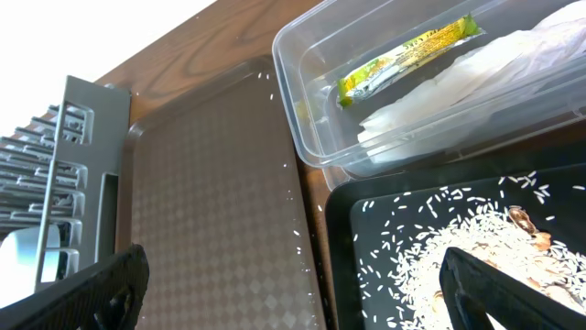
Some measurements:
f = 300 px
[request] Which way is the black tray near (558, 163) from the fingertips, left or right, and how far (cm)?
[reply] 19.9 centimetres right
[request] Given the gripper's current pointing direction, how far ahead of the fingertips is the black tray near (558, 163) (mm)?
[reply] 129 millimetres
